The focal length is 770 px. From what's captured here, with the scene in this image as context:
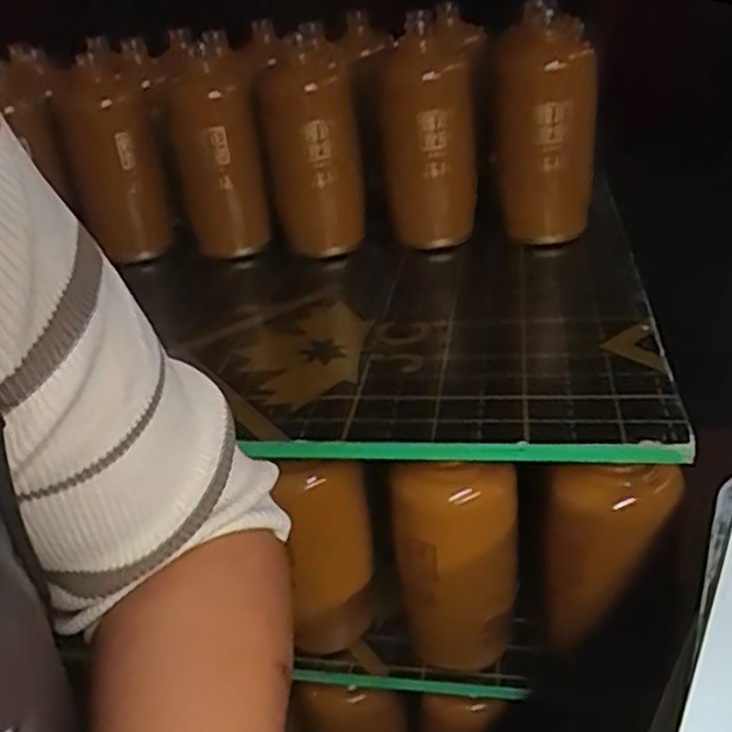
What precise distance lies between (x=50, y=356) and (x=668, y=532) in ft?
1.215

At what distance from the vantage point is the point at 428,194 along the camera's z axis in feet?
2.463

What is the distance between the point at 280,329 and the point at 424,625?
24.9 cm

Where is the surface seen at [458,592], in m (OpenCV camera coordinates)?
(0.059, 0.145, 0.491)

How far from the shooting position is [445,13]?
37.66 inches

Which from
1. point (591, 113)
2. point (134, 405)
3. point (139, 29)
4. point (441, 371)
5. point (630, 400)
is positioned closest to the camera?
point (134, 405)

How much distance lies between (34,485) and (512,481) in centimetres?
31.6

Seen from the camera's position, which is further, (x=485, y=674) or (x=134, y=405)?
(x=485, y=674)

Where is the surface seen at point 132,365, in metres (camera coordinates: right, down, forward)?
(-0.077, 0.000, 0.255)

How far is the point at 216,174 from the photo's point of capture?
739mm

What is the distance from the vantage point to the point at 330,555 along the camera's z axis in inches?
21.34

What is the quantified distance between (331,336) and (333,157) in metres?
0.197

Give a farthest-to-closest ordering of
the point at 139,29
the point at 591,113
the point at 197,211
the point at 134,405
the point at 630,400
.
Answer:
the point at 139,29 > the point at 197,211 > the point at 591,113 > the point at 630,400 > the point at 134,405

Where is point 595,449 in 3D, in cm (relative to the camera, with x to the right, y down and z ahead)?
(12.6, 4.6, 42.2)

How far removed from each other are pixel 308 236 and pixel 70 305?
54.0 centimetres

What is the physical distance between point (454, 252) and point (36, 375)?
22.10 inches

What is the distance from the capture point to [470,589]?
490 mm

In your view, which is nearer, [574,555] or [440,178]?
[574,555]

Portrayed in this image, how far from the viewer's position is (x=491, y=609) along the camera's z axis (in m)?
0.503

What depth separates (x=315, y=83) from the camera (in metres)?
0.692

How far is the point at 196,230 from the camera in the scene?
2.615 feet

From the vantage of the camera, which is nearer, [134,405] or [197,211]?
[134,405]

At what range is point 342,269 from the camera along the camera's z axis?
72.3 cm
